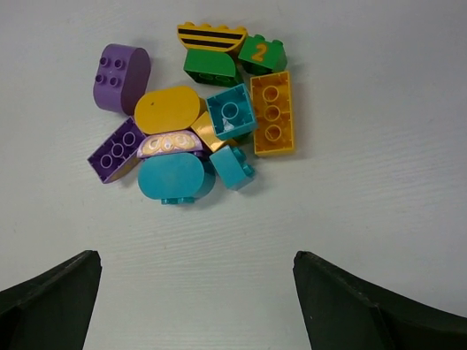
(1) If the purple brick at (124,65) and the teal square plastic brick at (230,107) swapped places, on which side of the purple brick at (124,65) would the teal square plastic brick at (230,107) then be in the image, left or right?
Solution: Left
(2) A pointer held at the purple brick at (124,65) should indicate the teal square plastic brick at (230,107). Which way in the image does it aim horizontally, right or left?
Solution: Right
